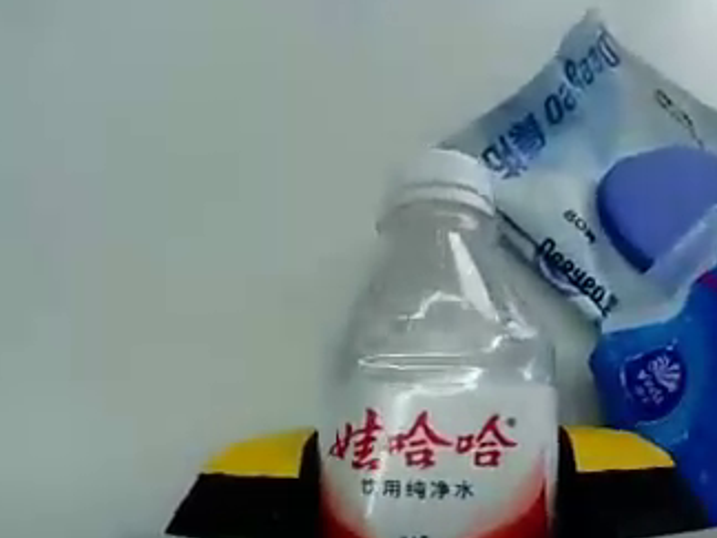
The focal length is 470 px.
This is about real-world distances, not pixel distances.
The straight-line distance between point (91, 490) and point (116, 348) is five centimetres.
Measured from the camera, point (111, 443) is fourteen centimetres away.
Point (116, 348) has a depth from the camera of fifteen centimetres.
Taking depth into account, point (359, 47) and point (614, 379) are eighteen centimetres apart.
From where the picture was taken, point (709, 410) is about nine centimetres away.
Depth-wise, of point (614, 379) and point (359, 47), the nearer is point (614, 379).
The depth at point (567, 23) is twenty centimetres.
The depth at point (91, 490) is thirteen centimetres.
